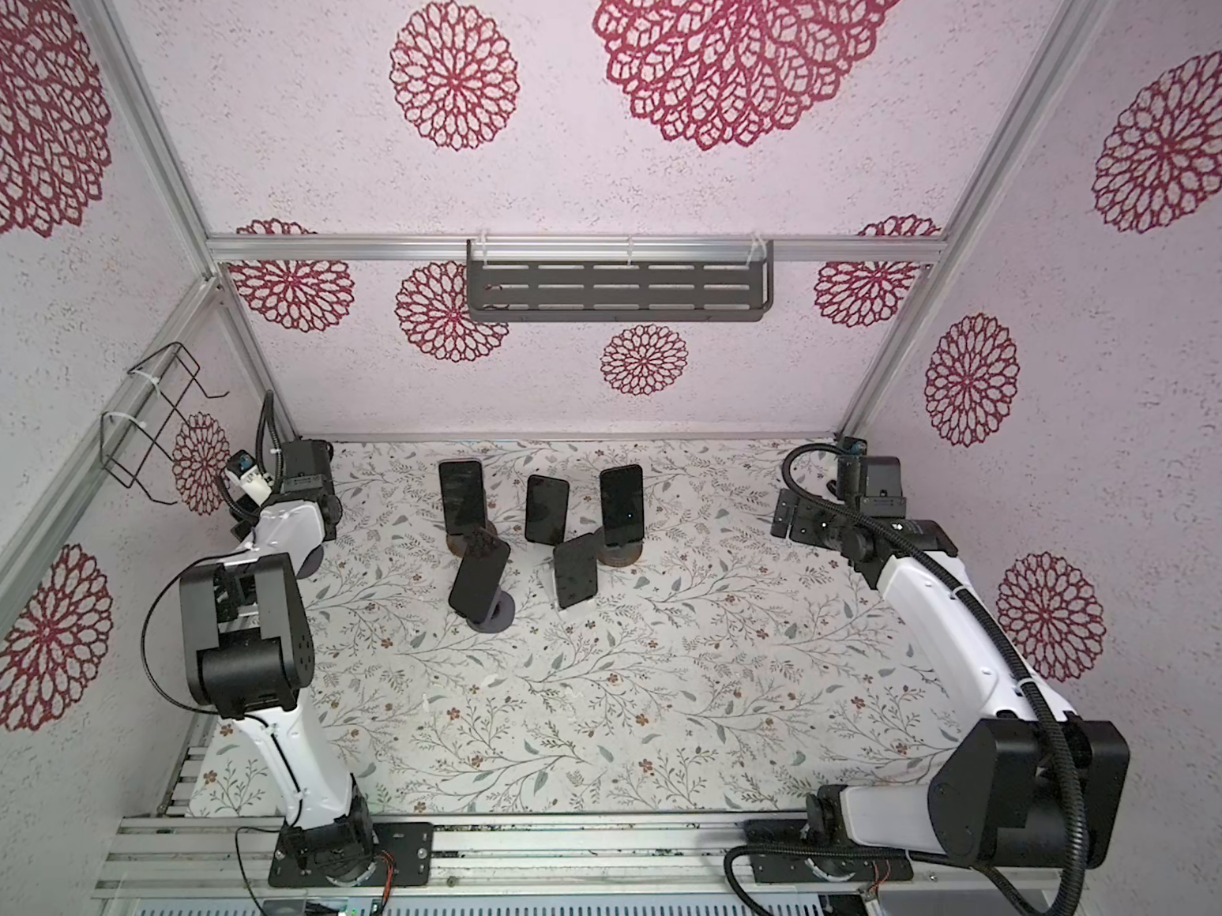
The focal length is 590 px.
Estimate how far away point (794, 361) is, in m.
1.156
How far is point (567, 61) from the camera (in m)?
0.769
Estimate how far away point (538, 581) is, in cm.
101.7
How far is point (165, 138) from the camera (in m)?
0.821
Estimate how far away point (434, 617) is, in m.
0.975
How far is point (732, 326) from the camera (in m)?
1.080
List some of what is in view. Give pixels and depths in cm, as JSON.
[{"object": "grey round stand front", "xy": [501, 611], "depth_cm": 98.4}]
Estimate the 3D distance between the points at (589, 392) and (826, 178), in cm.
53.3
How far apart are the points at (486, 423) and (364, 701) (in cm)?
61.5
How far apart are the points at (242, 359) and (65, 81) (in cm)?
46.1
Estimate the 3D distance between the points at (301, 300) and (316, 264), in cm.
8.0
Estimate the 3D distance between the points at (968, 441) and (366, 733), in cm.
104.2
